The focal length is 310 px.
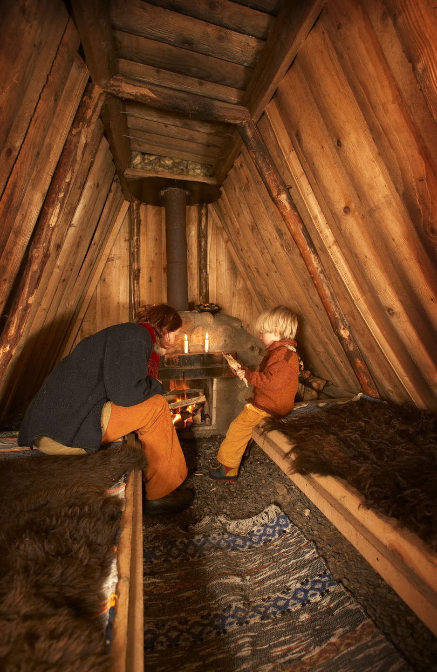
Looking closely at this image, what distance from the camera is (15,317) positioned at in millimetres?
1710

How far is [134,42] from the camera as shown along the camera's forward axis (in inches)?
65.2

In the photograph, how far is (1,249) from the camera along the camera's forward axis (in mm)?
1482

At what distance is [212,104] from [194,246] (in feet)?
6.30

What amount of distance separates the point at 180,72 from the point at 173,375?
6.92 feet

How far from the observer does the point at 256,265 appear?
129 inches

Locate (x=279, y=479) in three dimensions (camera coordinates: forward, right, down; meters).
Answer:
(2.36, 0.46, 1.09)

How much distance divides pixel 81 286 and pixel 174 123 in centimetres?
171

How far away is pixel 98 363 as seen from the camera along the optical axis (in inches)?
62.2

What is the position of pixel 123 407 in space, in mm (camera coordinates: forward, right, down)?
(1658, -507, 378)

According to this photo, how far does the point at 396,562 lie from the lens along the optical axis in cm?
100

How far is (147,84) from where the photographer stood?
1916mm

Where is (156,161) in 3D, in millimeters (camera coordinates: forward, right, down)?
(2980, -594, -1667)

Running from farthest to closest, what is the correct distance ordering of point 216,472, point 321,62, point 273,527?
point 216,472 > point 273,527 > point 321,62

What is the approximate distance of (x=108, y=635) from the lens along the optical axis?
0.77 meters

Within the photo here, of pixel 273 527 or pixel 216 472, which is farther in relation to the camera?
pixel 216 472

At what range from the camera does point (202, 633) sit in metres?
1.31

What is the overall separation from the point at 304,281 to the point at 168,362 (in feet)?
4.30

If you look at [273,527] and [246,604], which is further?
[273,527]

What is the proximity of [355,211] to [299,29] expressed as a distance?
831 mm

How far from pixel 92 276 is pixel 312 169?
8.84 feet

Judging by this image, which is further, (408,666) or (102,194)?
(102,194)

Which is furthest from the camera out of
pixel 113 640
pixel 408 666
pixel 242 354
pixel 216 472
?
pixel 242 354
